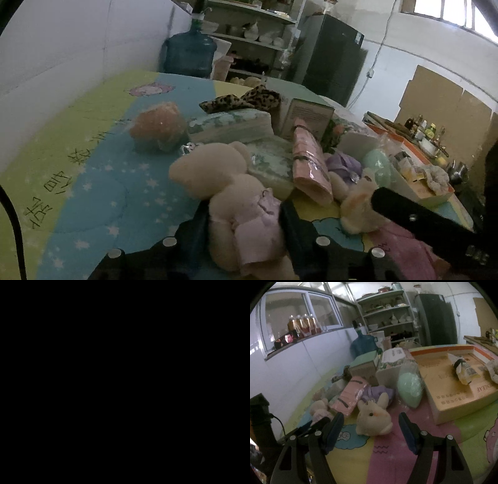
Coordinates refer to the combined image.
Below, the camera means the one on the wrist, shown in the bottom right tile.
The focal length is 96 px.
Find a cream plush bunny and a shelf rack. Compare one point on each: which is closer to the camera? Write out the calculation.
Cream plush bunny: pixel (374, 420), depth ~ 12.2 cm
Shelf rack: pixel (388, 315), depth ~ 158.3 cm
Depths: 12.2 < 158.3
Closer to the camera: cream plush bunny
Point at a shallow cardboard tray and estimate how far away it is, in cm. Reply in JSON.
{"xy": [451, 406], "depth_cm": 8.4}
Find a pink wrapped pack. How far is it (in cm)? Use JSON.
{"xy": [350, 397], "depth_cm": 17.6}
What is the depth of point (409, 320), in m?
1.415
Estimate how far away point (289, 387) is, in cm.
31.2
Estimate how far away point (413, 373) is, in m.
0.149
